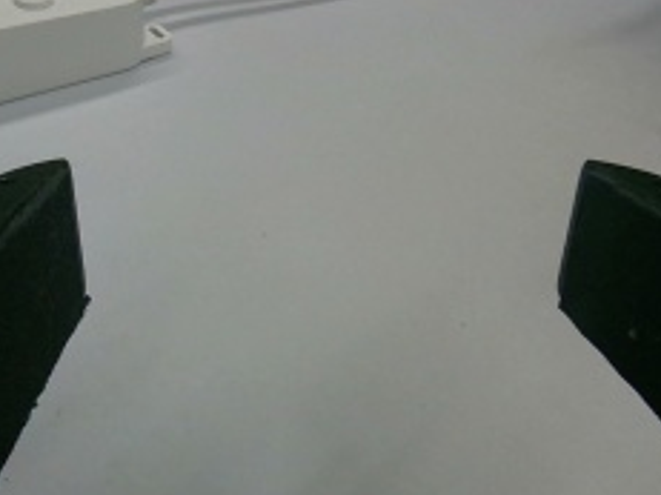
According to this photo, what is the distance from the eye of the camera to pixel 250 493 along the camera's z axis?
0.493ft

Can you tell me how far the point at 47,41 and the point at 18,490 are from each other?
168 millimetres

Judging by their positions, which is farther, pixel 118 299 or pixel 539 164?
pixel 539 164

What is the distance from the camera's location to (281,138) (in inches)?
9.94

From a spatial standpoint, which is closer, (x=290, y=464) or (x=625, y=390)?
(x=290, y=464)

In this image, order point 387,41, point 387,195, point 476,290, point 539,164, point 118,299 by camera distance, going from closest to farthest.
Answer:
1. point 118,299
2. point 476,290
3. point 387,195
4. point 539,164
5. point 387,41

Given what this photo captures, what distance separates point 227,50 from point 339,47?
0.060 metres

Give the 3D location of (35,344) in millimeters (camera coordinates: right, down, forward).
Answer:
(-41, 14, 84)

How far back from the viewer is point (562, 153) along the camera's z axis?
0.286m

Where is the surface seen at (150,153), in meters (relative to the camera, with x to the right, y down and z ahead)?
(-0.069, -0.036, 0.230)

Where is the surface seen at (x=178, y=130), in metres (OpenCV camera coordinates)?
(-0.061, -0.047, 0.243)

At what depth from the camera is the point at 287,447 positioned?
16.0 centimetres

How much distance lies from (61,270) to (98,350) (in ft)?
0.275

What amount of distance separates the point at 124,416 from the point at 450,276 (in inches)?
4.56

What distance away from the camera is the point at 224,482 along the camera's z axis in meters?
0.151

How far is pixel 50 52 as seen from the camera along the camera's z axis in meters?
0.233

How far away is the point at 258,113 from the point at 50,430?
0.517ft

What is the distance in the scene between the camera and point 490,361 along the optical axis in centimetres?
19.4

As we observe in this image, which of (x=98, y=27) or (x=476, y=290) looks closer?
(x=476, y=290)

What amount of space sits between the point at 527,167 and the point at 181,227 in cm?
15.2

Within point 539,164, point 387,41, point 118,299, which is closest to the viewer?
point 118,299

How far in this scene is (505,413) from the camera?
0.182 meters

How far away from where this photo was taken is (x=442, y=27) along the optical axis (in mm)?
357
